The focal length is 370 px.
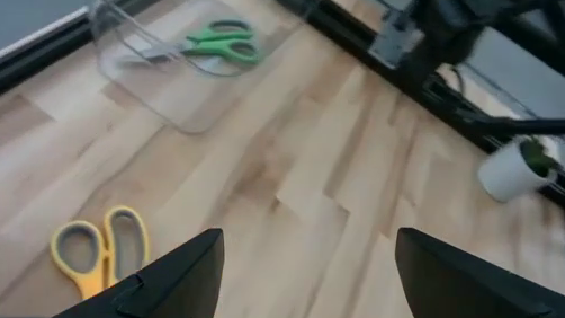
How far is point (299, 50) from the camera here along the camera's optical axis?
1.857 feet

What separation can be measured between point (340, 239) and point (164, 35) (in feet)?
1.092

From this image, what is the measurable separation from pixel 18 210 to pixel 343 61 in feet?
1.571

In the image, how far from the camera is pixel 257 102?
1.553 feet

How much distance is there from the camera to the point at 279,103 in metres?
0.488

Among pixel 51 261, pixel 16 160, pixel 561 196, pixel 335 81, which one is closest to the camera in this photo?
pixel 51 261

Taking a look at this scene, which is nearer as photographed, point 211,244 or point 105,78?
point 211,244

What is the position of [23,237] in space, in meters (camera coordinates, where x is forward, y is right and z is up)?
(0.287, -0.210, -0.063)

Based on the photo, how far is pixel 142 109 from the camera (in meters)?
0.397

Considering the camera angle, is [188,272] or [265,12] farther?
[265,12]

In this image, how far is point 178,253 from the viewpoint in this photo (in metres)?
0.085

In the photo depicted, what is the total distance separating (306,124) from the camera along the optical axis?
488 millimetres

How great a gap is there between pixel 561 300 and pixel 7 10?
6.173 ft

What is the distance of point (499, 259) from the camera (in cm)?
50.0

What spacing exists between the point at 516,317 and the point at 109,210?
32.2 centimetres

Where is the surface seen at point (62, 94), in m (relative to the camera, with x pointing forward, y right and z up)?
(0.368, -0.223, 0.065)

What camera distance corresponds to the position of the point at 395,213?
18.41 inches

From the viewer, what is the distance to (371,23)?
677mm

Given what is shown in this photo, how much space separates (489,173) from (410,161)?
0.144 metres

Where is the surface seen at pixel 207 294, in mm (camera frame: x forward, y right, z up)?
(87, -18, -33)

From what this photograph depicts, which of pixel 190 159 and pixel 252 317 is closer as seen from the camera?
pixel 252 317

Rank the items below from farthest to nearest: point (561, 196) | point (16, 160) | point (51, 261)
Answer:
point (561, 196)
point (16, 160)
point (51, 261)

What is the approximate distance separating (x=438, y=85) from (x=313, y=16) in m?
0.243
